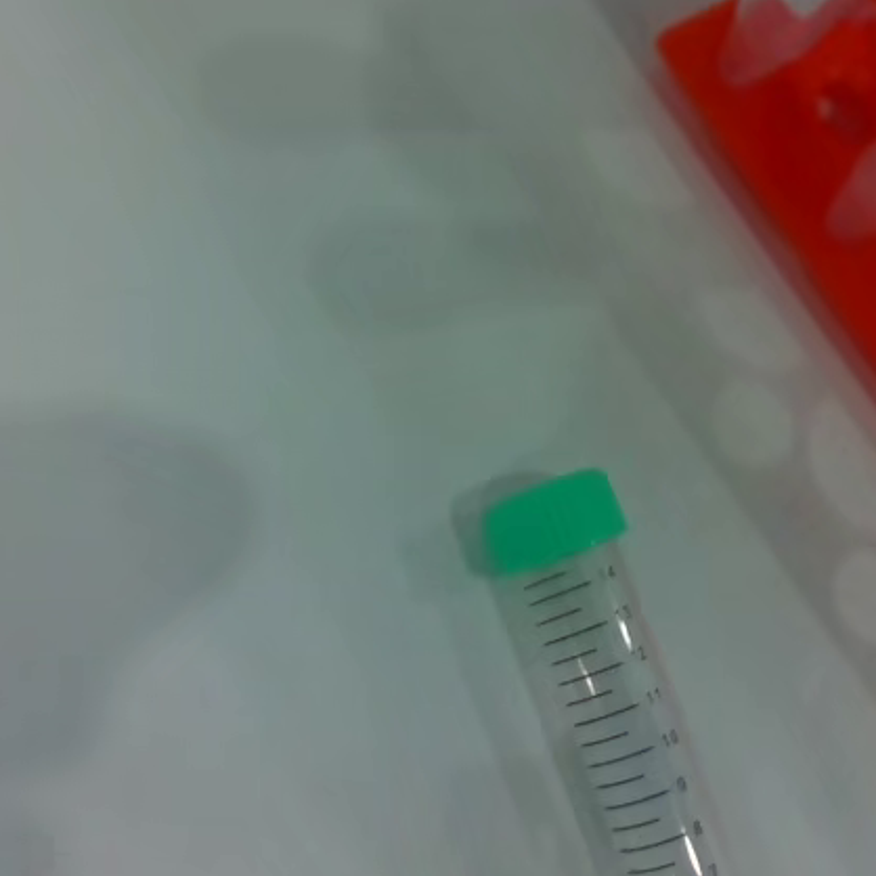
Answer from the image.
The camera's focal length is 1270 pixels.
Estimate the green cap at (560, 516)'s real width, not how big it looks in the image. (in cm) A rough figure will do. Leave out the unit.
1
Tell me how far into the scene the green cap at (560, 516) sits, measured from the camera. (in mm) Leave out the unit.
182
